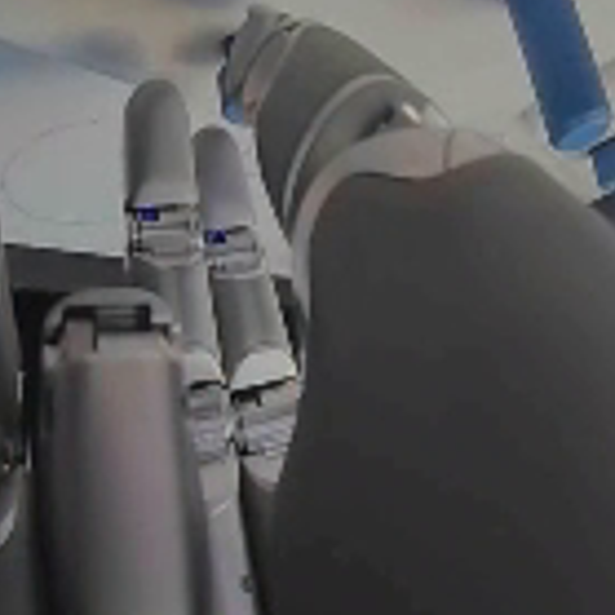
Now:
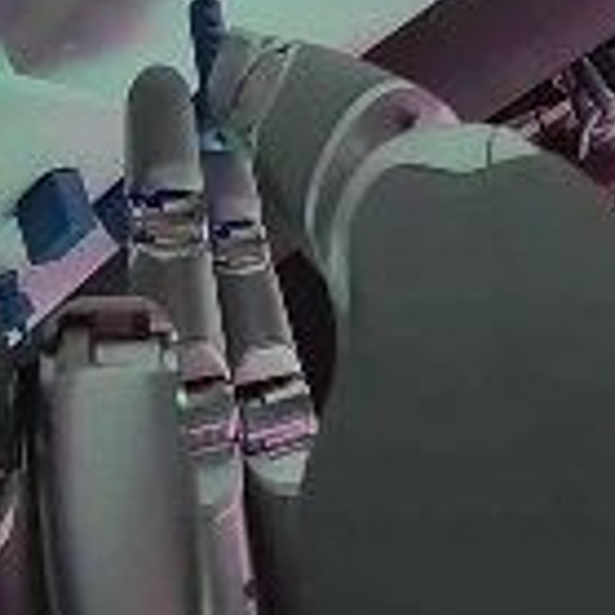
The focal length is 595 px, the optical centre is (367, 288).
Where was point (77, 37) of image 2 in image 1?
out of view
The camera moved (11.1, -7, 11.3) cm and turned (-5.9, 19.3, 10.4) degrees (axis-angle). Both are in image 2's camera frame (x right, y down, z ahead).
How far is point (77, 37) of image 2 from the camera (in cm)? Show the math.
Same point in image 1: out of view, so can't triangulate
Depth by eye ≈ 12.2 cm
